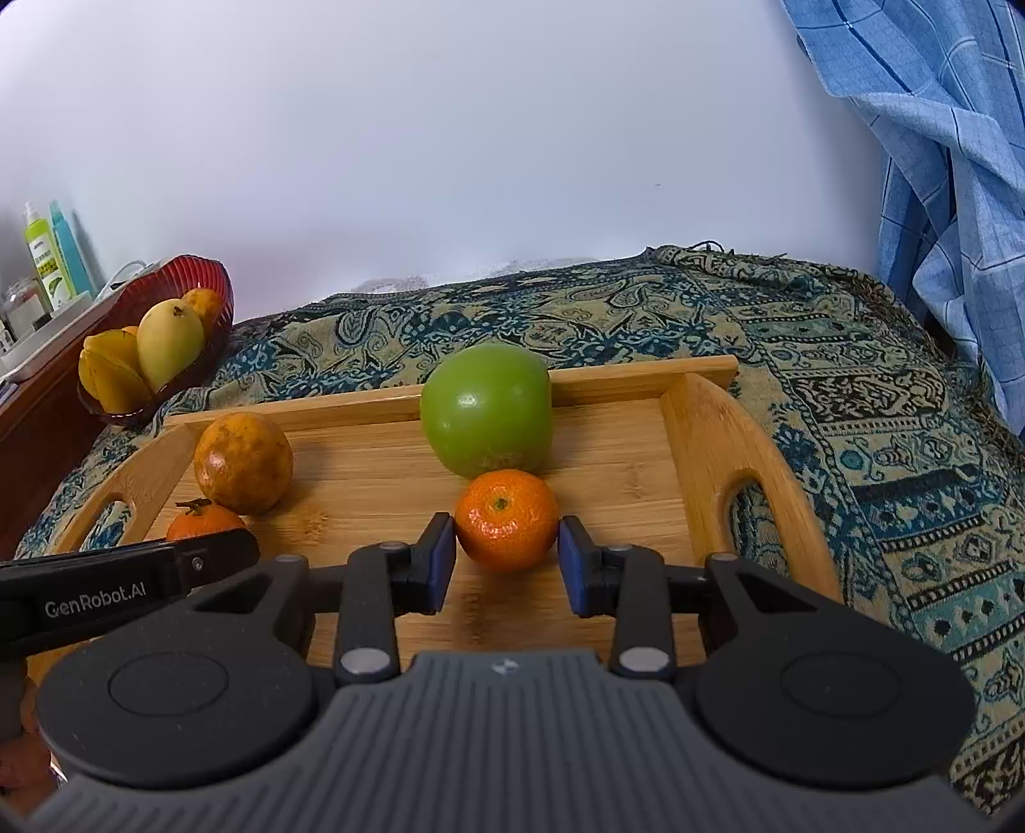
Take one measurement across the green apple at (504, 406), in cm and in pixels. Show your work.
True size: about 5.4 cm
Edge pixels: (421, 416), (550, 402)
Size in the image = sqrt((550 - 421)^2 + (416 - 402)^2) = 130 px
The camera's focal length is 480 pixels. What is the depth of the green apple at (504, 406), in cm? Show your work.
Distance = focal length * true size / size in the image = 480 * 5.4 / 130 = 19.9 cm
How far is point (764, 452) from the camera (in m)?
0.157
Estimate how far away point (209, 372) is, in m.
0.404
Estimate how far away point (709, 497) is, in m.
0.172
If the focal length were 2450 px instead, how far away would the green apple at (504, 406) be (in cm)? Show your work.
Distance = focal length * true size / size in the image = 2450 * 5.4 / 130 = 101.8 cm
